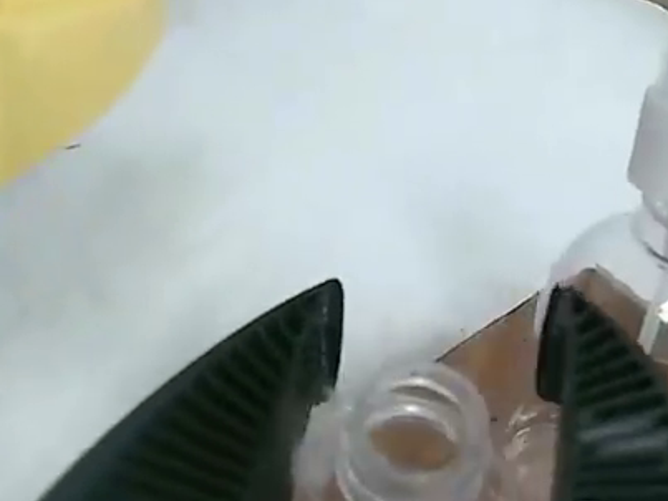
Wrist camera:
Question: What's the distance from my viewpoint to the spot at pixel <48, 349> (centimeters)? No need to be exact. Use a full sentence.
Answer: Seen from the camera, the spot at pixel <48, 349> lies at a depth of 26 cm.

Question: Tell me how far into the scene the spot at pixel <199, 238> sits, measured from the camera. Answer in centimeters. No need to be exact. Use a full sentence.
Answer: From where the picture was taken, the spot at pixel <199, 238> is about 30 cm away.

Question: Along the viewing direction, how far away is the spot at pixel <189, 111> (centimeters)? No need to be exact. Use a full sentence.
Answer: In this image, the depth of the spot at pixel <189, 111> is roughly 37 cm.

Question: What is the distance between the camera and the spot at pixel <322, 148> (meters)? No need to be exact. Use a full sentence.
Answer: The distance from the camera to the spot at pixel <322, 148> is 0.35 m.

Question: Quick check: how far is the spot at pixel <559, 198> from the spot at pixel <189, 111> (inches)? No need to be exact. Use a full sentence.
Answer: The distance separating the spot at pixel <559, 198> and the spot at pixel <189, 111> is roughly 7 in.

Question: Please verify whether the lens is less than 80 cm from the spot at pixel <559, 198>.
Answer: Yes.

